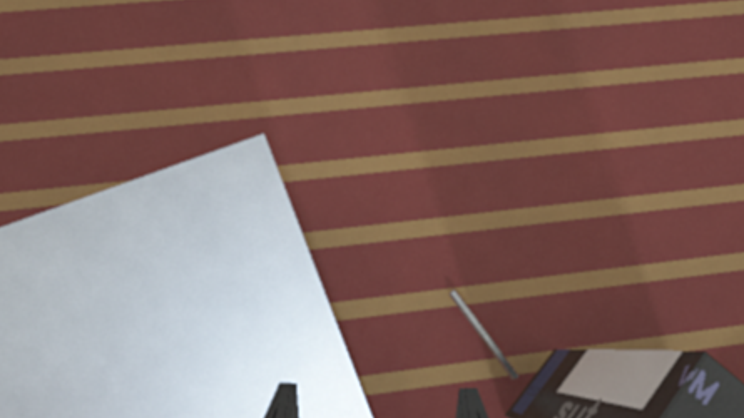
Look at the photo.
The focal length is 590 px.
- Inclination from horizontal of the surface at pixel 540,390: 90°
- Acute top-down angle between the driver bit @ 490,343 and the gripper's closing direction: 52°
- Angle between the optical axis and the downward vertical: 14°
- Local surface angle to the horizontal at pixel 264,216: 29°
